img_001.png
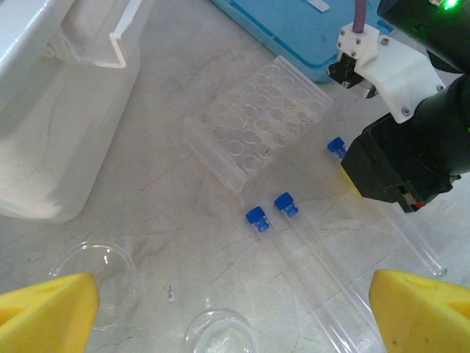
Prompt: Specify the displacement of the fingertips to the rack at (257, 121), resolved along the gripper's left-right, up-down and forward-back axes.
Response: right by 2 cm, up by 0 cm, forward by 19 cm

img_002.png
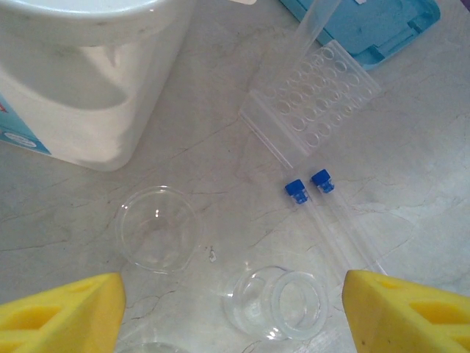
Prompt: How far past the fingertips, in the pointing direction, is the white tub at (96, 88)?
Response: about 5 cm

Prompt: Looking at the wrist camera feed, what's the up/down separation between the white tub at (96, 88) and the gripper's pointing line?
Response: up by 5 cm

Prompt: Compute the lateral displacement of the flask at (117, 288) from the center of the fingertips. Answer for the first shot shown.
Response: left by 9 cm

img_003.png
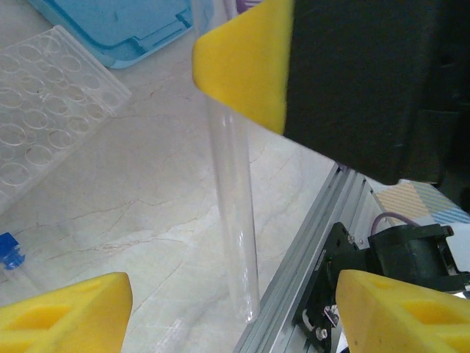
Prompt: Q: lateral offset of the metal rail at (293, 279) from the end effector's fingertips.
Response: right by 8 cm

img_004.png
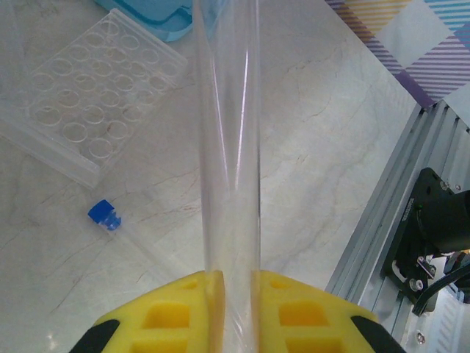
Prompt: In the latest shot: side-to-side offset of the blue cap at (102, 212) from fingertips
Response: left by 9 cm

